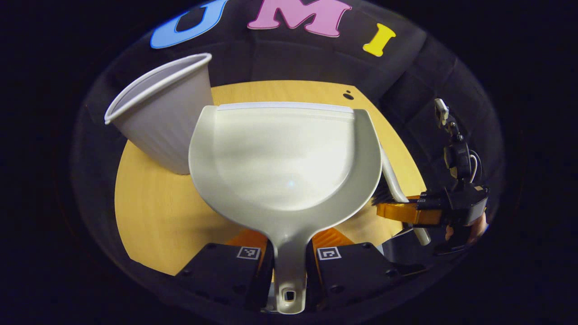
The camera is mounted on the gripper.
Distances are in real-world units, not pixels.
[request] The point at (248, 260) is how far from the point at (205, 251)? Round it.
[reply] The distance of the point at (205, 251) from the point at (248, 260) is about 3cm.
[request] Need depth of the point at (235, 258) from the camera. Round it.
[reply] The point at (235, 258) is at a depth of 6cm.
[request] Tell me if the point at (248, 260) is nearer to the camera than 3.3cm. Reply YES or NO.
[reply] NO
[request] Can you tell how far the point at (213, 265) is from the camera? Round it.
[reply] In this image, the depth of the point at (213, 265) is roughly 5cm.
